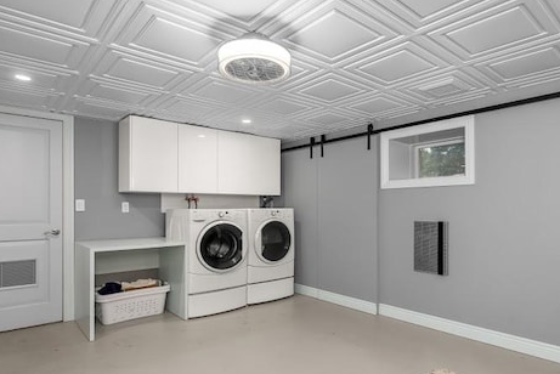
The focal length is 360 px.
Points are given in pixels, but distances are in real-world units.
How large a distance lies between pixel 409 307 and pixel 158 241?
2.79m

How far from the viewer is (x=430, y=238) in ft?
11.3

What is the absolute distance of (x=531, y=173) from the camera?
9.18 ft

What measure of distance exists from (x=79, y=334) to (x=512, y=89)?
4425 mm

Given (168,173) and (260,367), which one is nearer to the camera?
(260,367)

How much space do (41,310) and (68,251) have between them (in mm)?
617

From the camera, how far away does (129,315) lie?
3884mm

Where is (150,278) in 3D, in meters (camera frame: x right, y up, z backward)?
(-1.52, -1.10, -4.40)

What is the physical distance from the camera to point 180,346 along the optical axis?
3.12 meters

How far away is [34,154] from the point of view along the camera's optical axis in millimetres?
3890

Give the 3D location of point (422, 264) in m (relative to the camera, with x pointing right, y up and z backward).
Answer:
(1.43, -0.78, -3.50)

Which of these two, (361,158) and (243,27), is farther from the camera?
(361,158)

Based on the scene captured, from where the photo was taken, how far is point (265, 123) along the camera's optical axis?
4253mm

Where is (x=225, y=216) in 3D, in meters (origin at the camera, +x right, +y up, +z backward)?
(-0.60, -0.34, -4.15)

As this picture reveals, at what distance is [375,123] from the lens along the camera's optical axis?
4.06 m

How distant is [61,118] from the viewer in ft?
13.2

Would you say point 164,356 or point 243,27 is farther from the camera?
point 164,356

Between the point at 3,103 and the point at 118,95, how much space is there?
48.0 inches

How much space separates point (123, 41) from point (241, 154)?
8.16ft

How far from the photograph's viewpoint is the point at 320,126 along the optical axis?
4.35 meters

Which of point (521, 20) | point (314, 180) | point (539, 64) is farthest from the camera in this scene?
point (314, 180)

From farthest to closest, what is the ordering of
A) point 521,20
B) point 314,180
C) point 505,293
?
point 314,180
point 505,293
point 521,20

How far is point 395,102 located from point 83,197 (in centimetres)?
338
